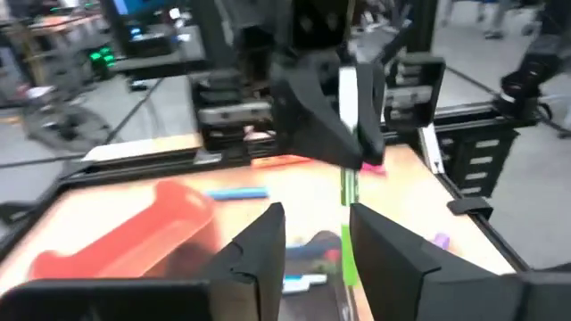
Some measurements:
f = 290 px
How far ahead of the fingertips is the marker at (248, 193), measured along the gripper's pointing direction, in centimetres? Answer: The marker at (248, 193): 36.4 cm.
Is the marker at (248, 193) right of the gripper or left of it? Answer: Left for the marker at (248, 193).
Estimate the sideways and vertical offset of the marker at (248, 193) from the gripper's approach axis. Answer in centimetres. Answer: Move the gripper 8.1 cm to the left and 16.7 cm down.
